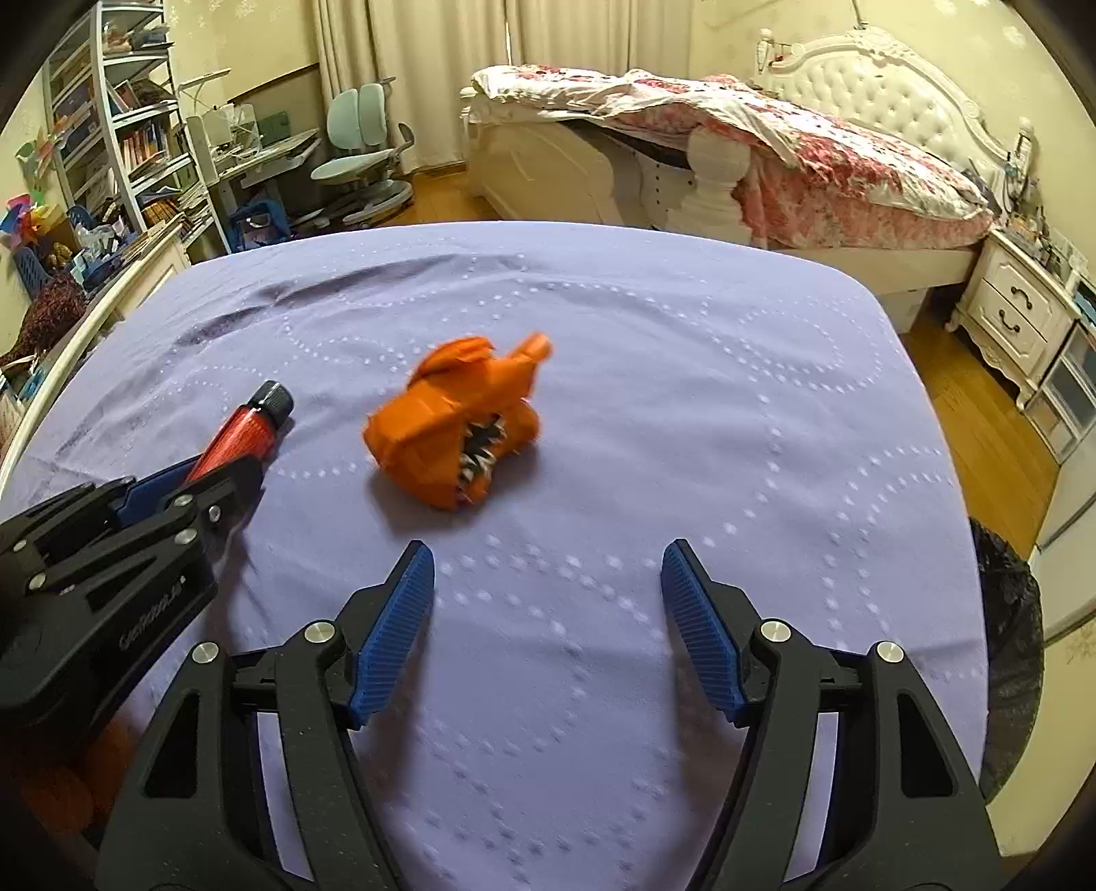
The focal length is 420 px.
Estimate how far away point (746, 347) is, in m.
0.177
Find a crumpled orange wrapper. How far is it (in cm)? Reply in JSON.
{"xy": [446, 425], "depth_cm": 12.4}
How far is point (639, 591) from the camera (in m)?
0.115
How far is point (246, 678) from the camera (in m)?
0.059
